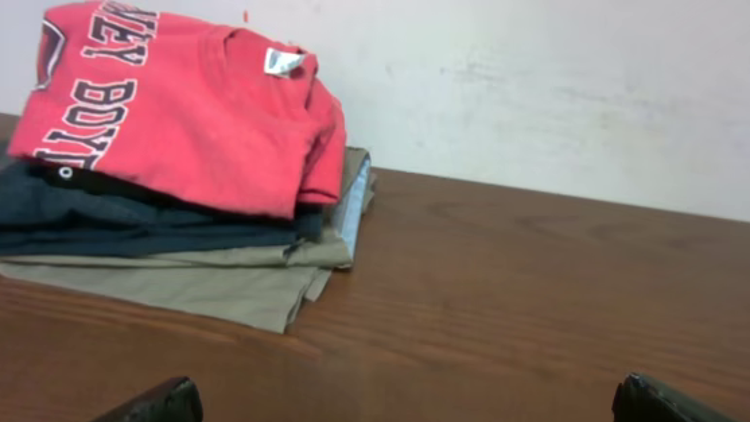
Which way is the cloth near (156,109) from the fingertips, left or right, and how far? -> 19.3 centimeters to the left
Compute the lateral displacement of the navy garment near (39,217) from the center of the fingertips. -> 27.7 centimeters to the left
If we only count the gripper's forward direction, how far is the navy garment near (39,217) from the fingertips? -> 22.8 centimeters
From the gripper's perspective, how far above or below its aim is the cloth near (156,109)? -> 1.8 centimeters up
If the end effector travels 50 centimeters straight along where it's pointed, does it stop short of the cloth near (156,109)? (yes/no) -> no
